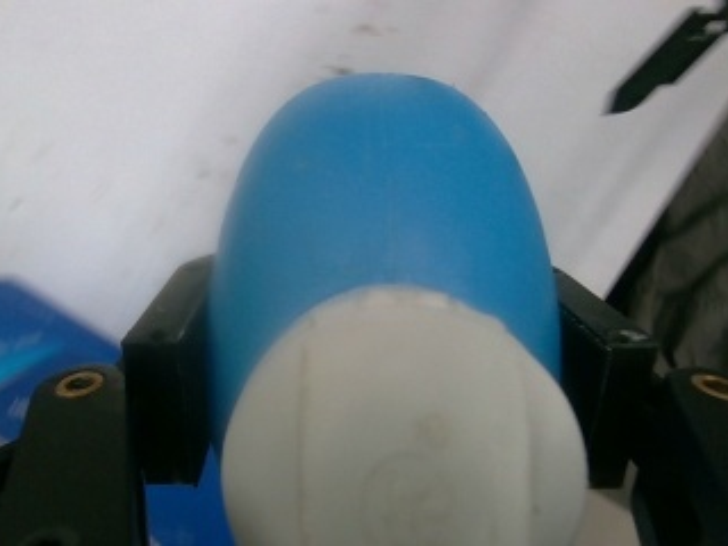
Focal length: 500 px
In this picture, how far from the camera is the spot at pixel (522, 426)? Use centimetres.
5.9 cm
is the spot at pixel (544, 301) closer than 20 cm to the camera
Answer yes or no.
yes
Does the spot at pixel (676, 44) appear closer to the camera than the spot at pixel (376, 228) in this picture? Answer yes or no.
no
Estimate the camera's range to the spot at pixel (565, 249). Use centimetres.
36.7 cm
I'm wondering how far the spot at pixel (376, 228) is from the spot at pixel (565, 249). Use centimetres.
32.5 cm
